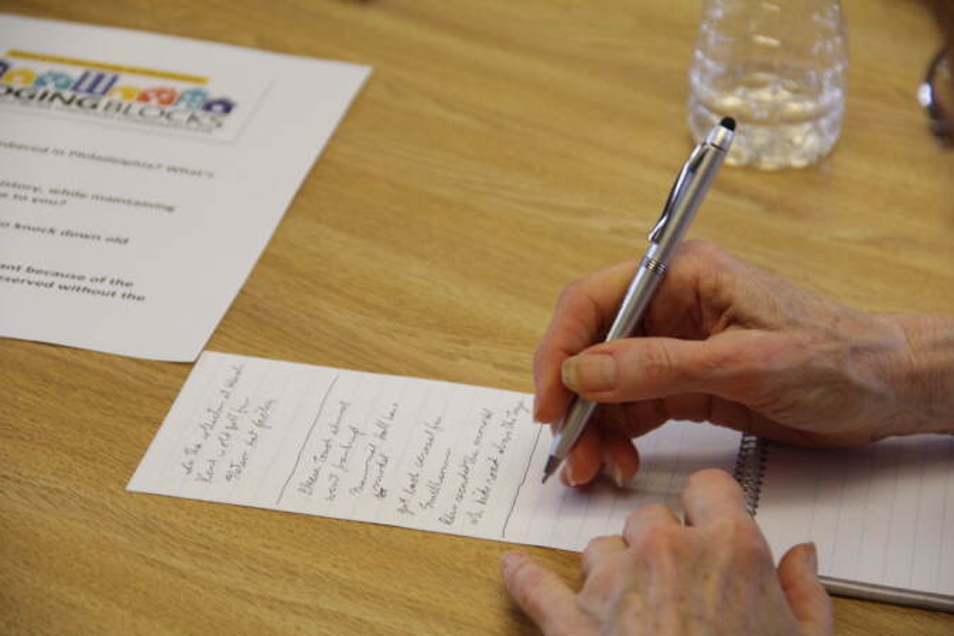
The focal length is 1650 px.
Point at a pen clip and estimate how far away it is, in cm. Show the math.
Position in the image: (676, 192)
Opposite edges: (652, 242), (701, 144)
Size in the image = sqrt((701 - 652)^2 + (242 - 144)^2) = 110 px
Actual size ≈ 3.6 cm
Distance = focal length * actual size / size in the image = 1650 * 3.6 / 110 = 54.0 cm
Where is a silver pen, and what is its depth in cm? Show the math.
Position in the image: (650, 267)
Opposite edges: (543, 479), (727, 118)
Size in the image = sqrt((727 - 543)^2 + (479 - 118)^2) = 405 px
Actual size ≈ 13.5 cm
Distance = focal length * actual size / size in the image = 1650 * 13.5 / 405 = 55.0 cm
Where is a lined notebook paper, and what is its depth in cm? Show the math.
Position in the image: (396, 454)
Opposite edges: (163, 428), (731, 467)
Size in the image = sqrt((731 - 163)^2 + (467 - 428)^2) = 569 px
Actual size ≈ 19.9 cm
Distance = focal length * actual size / size in the image = 1650 * 19.9 / 569 = 57.7 cm
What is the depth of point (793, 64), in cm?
69.9
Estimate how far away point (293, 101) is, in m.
0.738
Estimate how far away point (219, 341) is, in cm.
62.0
